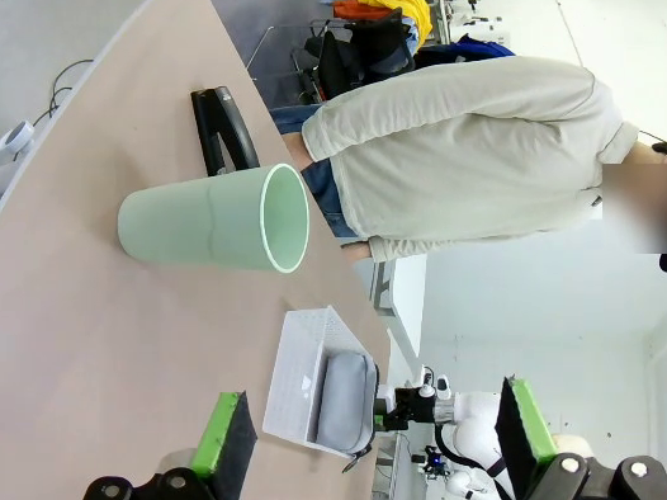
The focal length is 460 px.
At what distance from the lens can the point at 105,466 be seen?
352mm

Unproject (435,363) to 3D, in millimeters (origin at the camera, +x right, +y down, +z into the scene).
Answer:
(951, 1056, 4106)

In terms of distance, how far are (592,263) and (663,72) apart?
2.477 m

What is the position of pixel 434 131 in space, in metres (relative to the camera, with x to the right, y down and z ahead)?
(0.188, -0.225, 0.831)

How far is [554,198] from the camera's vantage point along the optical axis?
2.816 feet

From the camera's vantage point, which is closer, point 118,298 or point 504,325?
point 118,298

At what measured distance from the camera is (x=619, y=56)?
392.9cm

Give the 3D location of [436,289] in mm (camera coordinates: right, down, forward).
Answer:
(896, 343, 3888)

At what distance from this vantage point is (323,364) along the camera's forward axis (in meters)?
0.847

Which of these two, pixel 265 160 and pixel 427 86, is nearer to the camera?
pixel 265 160

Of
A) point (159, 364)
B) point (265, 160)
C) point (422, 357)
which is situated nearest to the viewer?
point (159, 364)

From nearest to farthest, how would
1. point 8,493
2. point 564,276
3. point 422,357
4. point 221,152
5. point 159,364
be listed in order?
1. point 8,493
2. point 159,364
3. point 221,152
4. point 564,276
5. point 422,357

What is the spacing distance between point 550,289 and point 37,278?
12.132 feet

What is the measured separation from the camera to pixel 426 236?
0.994 metres

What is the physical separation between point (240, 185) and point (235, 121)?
0.635 feet

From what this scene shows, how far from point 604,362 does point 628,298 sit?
678 mm

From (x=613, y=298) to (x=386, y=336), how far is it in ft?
9.322

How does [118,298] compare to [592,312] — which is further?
[592,312]

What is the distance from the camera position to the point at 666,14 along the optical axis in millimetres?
3941

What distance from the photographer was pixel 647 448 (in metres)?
2.931

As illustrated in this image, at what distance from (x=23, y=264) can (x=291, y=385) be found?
43.6 centimetres

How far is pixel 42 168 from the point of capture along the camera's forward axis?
308mm

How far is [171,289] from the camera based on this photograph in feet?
1.520
